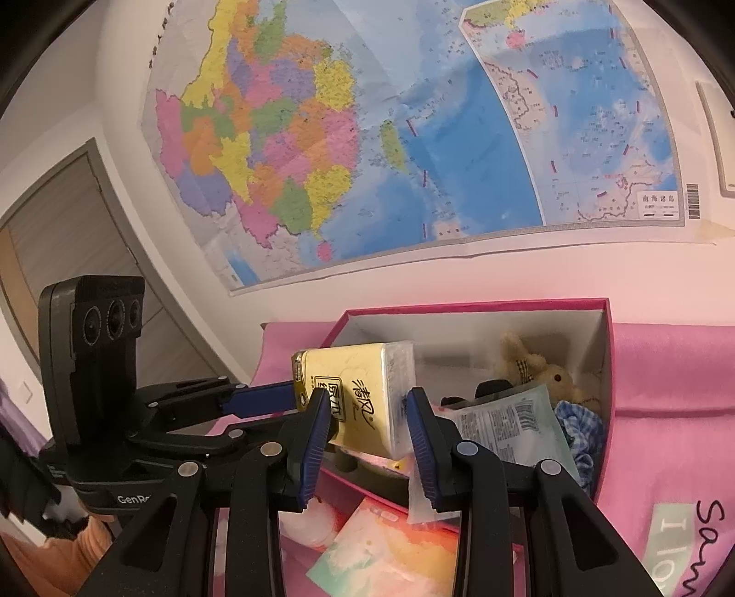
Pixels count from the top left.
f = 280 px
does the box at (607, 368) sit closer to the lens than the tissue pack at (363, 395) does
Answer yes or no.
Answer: No
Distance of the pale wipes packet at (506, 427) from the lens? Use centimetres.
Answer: 14.1 cm
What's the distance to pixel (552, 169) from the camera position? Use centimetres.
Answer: 15.5 cm
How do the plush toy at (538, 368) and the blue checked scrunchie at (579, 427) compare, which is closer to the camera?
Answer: The blue checked scrunchie
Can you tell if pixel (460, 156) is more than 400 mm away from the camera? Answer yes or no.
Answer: No
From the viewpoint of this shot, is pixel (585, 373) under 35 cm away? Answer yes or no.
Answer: Yes
